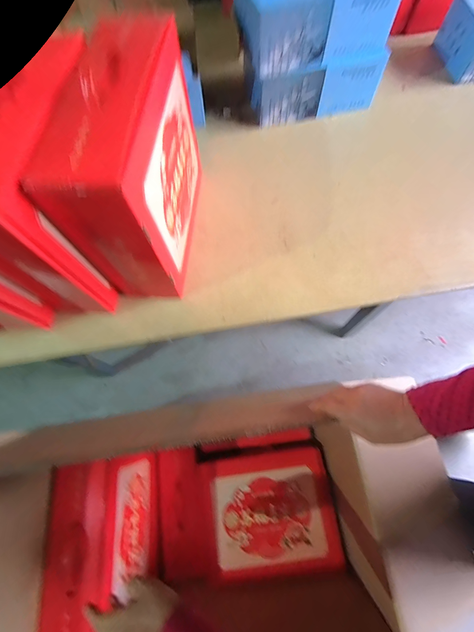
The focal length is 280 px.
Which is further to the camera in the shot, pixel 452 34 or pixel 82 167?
pixel 452 34

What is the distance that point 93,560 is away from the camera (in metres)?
0.504

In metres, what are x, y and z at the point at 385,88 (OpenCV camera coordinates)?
(0.403, -0.617, 0.747)

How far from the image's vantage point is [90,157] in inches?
11.73

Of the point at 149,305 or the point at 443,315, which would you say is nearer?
the point at 149,305

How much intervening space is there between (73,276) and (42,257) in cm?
5.8

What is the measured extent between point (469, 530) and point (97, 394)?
3.873ft

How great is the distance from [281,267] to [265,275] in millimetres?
37

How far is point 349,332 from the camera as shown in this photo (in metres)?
1.186

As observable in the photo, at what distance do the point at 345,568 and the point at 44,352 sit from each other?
81.2cm

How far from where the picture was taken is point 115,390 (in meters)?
1.125

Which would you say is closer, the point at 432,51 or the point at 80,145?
the point at 80,145

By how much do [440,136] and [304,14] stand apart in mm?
385

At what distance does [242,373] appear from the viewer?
114.6 centimetres

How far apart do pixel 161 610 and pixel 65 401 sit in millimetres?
945

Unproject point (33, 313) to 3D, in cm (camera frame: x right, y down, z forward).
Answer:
(-35.7, -0.5, 48.5)

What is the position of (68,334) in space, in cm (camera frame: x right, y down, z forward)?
(-31.4, 3.5, 51.2)

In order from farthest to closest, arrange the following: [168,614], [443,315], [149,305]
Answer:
[443,315] → [149,305] → [168,614]

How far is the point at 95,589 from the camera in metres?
0.490

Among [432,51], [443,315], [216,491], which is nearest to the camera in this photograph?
[216,491]

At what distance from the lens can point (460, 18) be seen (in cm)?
69.6

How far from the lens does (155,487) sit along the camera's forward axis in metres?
0.757

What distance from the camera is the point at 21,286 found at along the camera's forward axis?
0.454m
